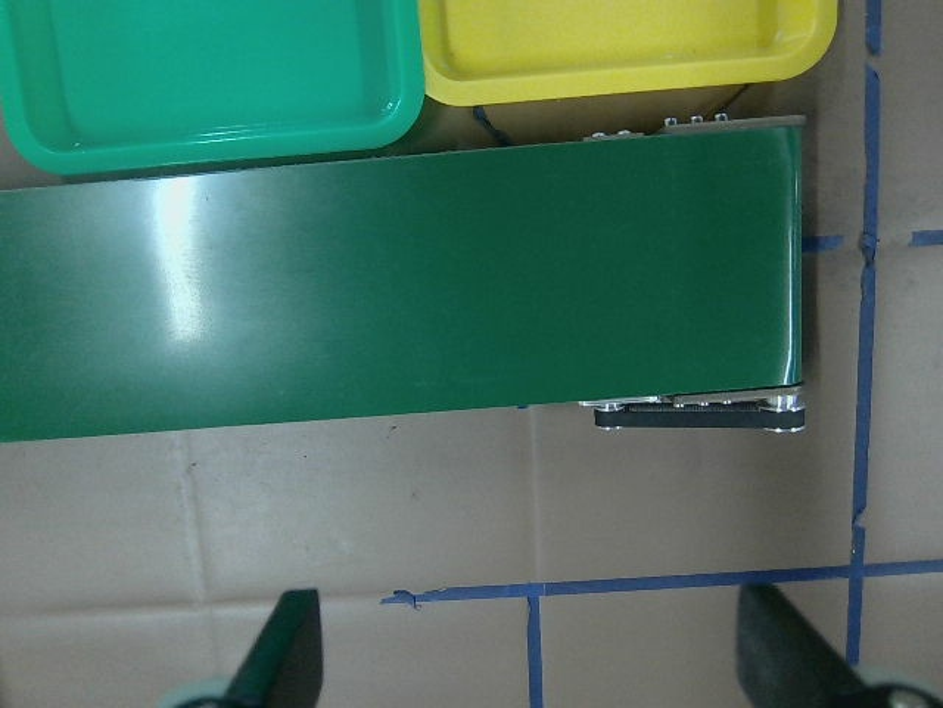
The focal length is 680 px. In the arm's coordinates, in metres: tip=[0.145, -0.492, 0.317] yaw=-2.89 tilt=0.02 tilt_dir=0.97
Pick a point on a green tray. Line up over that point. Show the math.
Green tray: at (115, 84)
Spot straight below the gripper: (503, 406)
Offset right in the picture ≈ -0.249 m
Offset up in the picture ≈ 0.207 m
Picture right, in the arm's axes = (cos(yaw), sin(yaw)) = (cos(-2.89), sin(-2.89)) = (-0.969, -0.249)
Picture up, in the arm's axes = (-sin(yaw), cos(yaw)) = (0.249, -0.969)
Move = offset right * picture right + offset up * picture up = -0.249 * (-0.969, -0.249) + 0.207 * (0.249, -0.969) = (0.293, -0.139) m
New position = tip + move = (0.145, -0.492) + (0.293, -0.139) = (0.438, -0.631) m
Distance to move = sqrt(0.293^2 + (-0.139)^2) = 0.324 m
Lined up before moving (within 0.02 m)? 0.324 >= 0.02, so no
